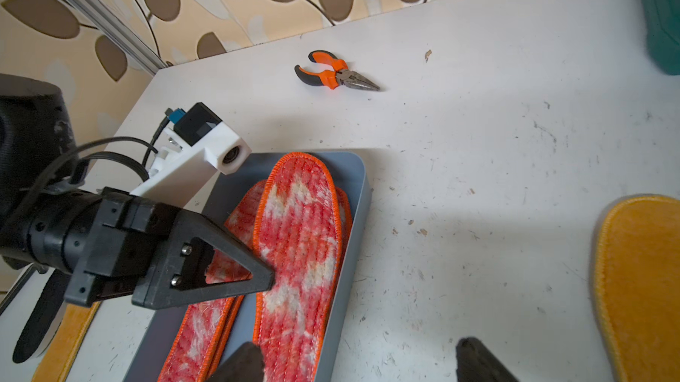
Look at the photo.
Operator: The yellow insole @ (x=654, y=239) right of the gripper?
Robot: Yes
Operator: hmm, the red-speckled insole @ (x=297, y=231)... left of my hand or right?
Robot: Left
Operator: How much approach distance remains between the fingertips and the red-speckled insole @ (x=297, y=231)? Round it.
Robot: 5 in
Operator: Let me know the depth of the yellow insole @ (x=654, y=239). Round it.
Robot: 7 in
